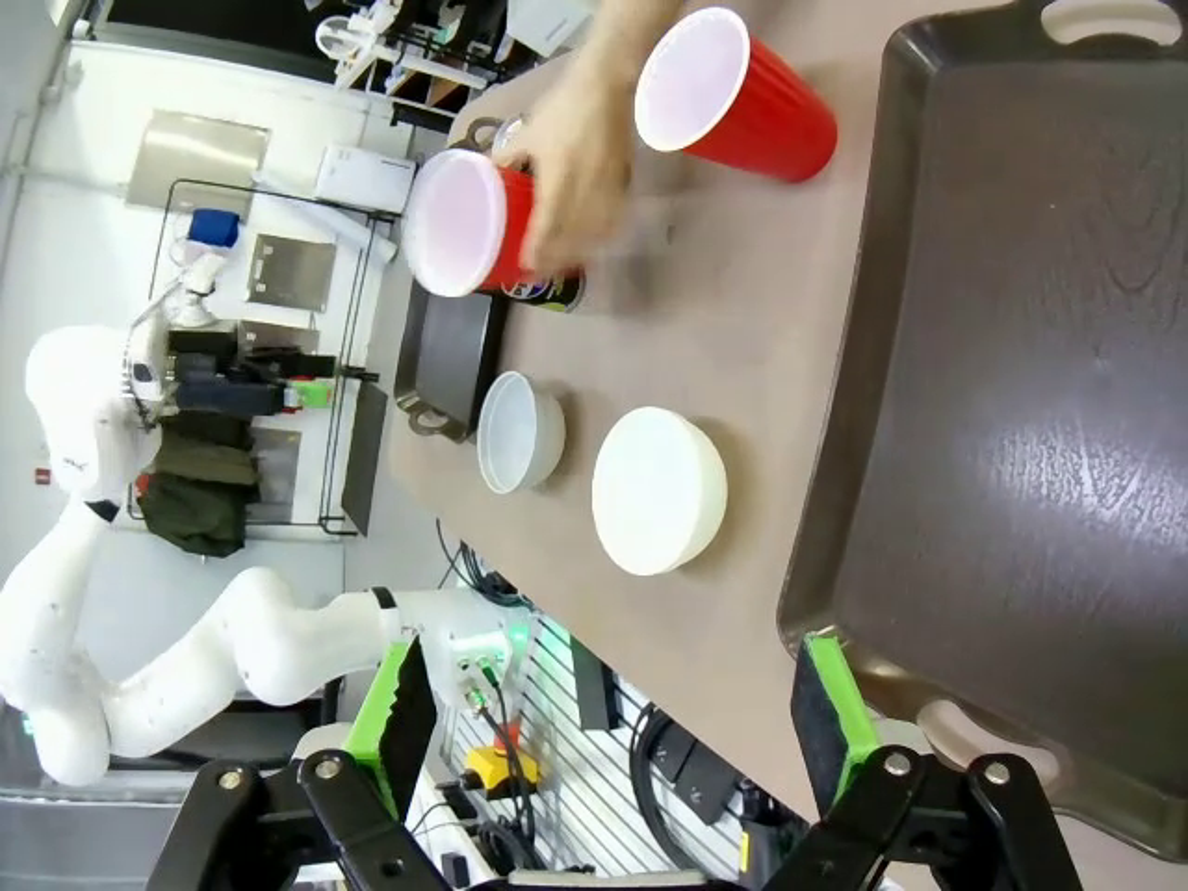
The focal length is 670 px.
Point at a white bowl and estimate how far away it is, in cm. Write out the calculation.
Position in the image: (658, 472)
Opposite edges: (659, 409), (659, 572)
Span in the image = 572 − 409 = 163 px
Physical span ≈ 10.7 cm
Distance = focal length × physical span / span in the image = 670 × 10.7 / 163 = 44.0 cm
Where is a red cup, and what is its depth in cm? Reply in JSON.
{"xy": [691, 97], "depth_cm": 39.2}
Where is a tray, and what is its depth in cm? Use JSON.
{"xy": [992, 539], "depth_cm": 29.4}
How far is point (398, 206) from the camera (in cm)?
379.7
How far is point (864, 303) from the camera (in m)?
0.34
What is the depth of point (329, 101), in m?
3.44
